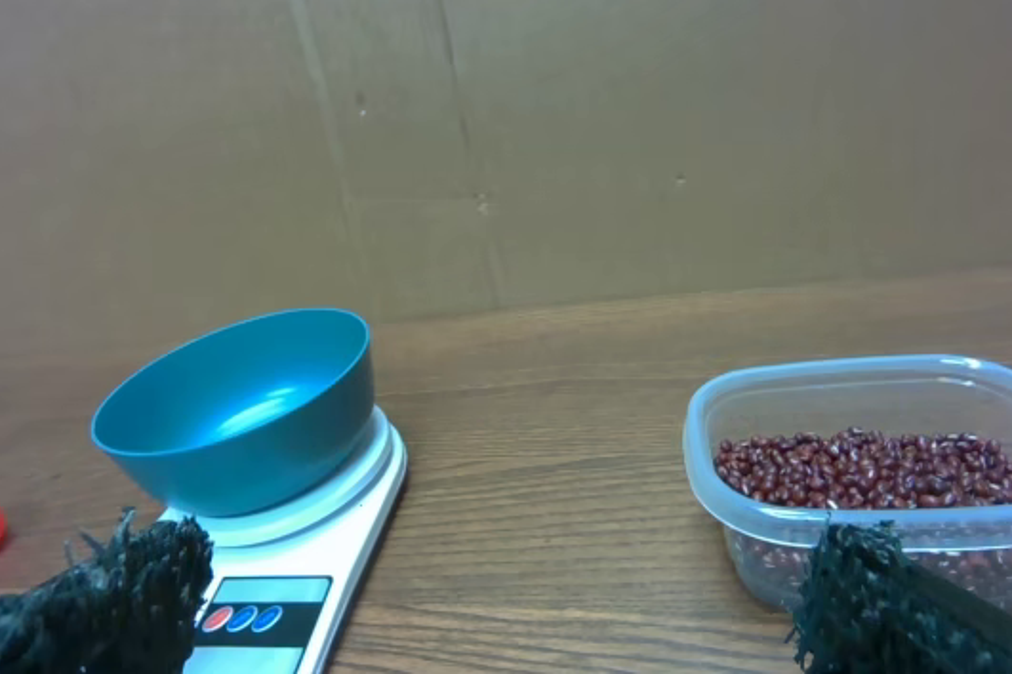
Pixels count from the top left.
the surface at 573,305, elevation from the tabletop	0 cm
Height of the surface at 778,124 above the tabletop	15 cm
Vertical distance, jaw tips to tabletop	19 cm
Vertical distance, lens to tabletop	26 cm
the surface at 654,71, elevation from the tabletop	21 cm
